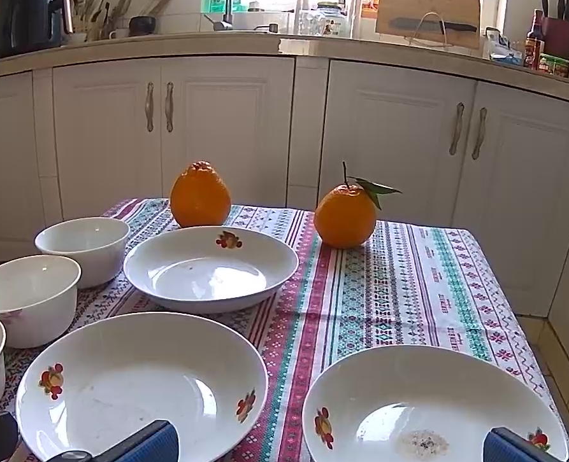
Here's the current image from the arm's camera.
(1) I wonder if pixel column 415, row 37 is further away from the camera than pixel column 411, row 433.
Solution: Yep
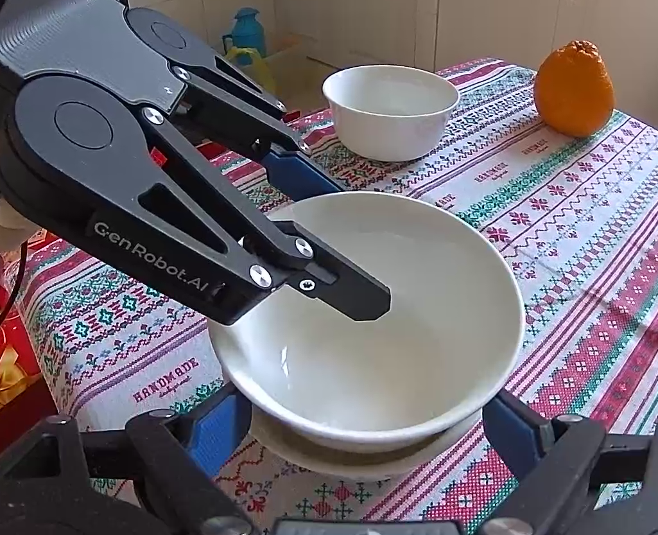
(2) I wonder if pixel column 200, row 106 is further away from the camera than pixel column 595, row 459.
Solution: Yep
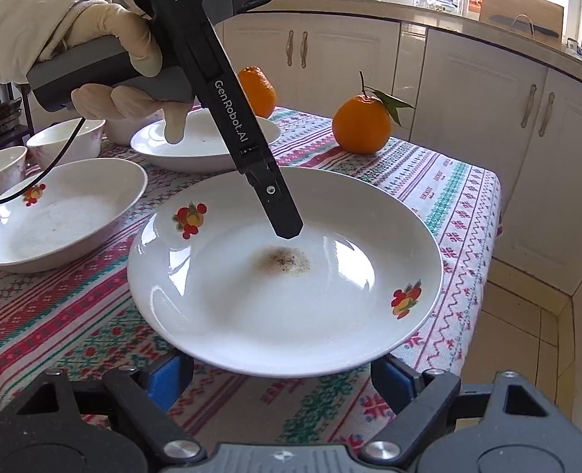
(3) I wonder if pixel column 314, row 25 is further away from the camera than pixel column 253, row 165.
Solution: Yep
